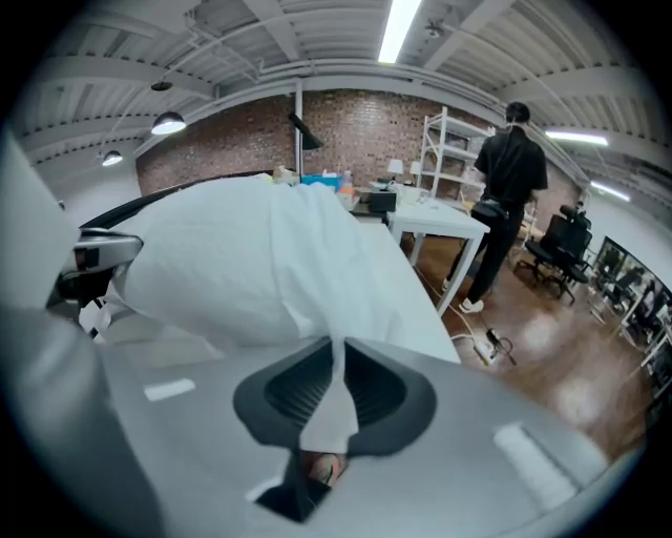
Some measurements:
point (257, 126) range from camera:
2.2m.
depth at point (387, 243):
0.5m.
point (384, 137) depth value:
2.2m.
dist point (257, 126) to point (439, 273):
3.8m.
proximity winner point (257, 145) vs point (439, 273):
Point (439, 273).
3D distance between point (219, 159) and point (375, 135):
3.1m.
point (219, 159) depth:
2.5m.
